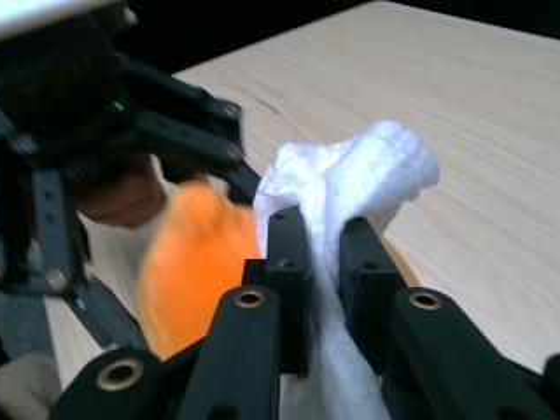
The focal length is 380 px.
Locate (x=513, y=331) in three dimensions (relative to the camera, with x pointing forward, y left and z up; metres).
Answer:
(0.209, -0.128, -0.067)

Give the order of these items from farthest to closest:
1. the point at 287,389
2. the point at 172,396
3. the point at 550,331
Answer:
the point at 550,331 > the point at 287,389 > the point at 172,396

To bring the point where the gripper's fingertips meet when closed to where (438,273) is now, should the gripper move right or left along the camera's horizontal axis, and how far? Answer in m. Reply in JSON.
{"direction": "right", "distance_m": 0.093}

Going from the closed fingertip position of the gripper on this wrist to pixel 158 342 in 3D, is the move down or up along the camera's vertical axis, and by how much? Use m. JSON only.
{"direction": "down", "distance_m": 0.028}

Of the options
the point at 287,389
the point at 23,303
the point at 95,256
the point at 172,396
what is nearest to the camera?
the point at 172,396

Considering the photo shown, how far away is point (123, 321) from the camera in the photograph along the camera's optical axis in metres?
0.129

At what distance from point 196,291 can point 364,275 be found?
4.8 centimetres

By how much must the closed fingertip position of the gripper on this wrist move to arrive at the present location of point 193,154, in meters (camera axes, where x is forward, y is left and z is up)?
(0.054, 0.046, 0.031)

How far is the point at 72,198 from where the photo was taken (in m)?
0.149

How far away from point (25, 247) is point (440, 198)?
0.867 ft

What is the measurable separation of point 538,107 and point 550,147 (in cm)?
6.7

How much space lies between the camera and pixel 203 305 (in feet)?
0.326

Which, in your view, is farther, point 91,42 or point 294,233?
point 91,42

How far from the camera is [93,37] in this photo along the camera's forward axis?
0.421ft

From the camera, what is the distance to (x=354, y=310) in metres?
0.077

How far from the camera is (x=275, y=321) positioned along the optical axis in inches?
2.43

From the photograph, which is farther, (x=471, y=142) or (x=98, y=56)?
(x=471, y=142)

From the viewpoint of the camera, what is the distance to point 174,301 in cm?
9.9

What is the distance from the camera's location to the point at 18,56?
12.0 centimetres

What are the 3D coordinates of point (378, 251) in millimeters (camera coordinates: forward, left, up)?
(81, -21, -9)

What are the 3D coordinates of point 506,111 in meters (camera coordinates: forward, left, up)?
(0.362, -0.215, 0.094)

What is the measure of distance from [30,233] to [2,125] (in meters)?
0.043

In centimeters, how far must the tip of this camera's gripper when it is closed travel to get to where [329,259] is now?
2.3

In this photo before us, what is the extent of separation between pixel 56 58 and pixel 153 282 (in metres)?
0.084

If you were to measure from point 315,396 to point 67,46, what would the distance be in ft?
0.430

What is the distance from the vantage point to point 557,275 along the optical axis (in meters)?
0.230

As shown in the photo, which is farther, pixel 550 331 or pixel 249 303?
pixel 550 331
